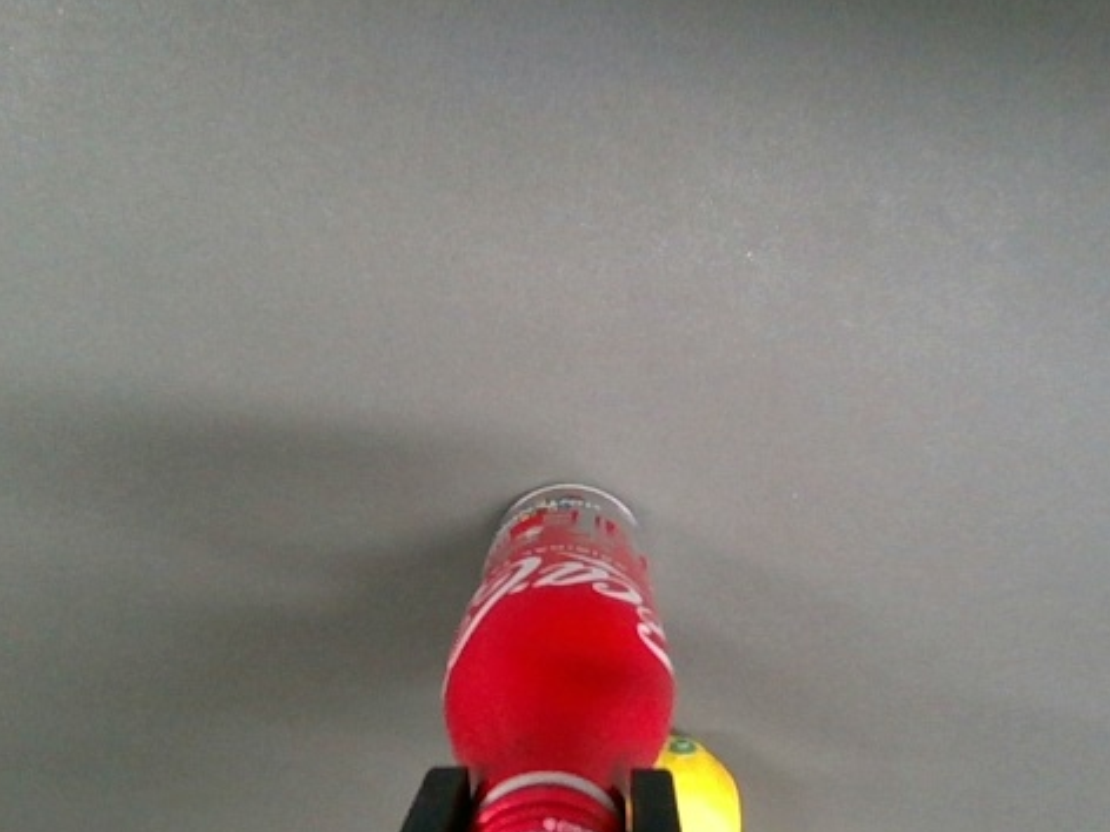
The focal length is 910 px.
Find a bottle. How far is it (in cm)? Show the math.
Position in the image: (560, 666)
Opposite edges: (452, 746), (662, 746)
Span in the image = 662 - 452 = 210 px
Physical span ≈ 4.1 cm
Depth = focal length · physical span / span in the image = 910 · 4.1 / 210 = 17.8 cm
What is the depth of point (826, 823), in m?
0.33
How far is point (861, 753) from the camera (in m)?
0.32
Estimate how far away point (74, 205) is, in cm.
26.6
